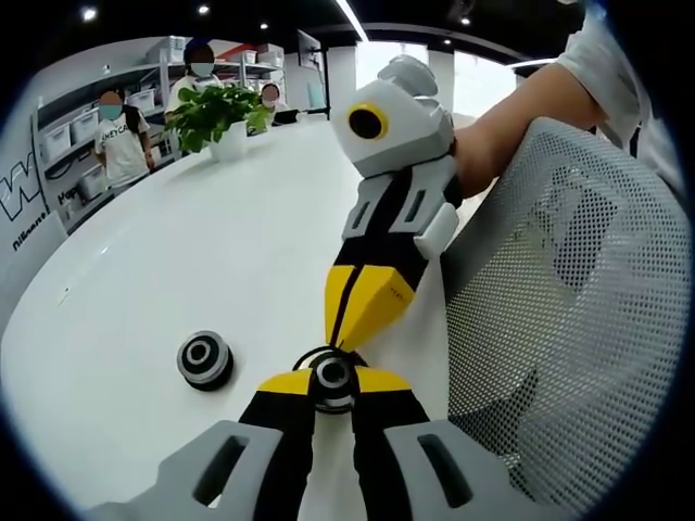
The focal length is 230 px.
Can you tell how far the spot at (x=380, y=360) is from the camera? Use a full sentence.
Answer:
The z-distance from the camera to the spot at (x=380, y=360) is 147 millimetres.
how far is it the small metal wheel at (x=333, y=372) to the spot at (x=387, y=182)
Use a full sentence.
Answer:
Measured point to point, the small metal wheel at (x=333, y=372) and the spot at (x=387, y=182) are 131 millimetres apart.
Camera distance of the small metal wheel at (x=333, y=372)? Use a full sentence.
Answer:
From where the picture was taken, the small metal wheel at (x=333, y=372) is about 127 millimetres away.
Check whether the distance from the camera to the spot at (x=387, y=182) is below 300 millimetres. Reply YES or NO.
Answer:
YES
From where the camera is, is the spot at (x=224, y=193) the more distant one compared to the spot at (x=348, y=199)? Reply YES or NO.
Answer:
YES
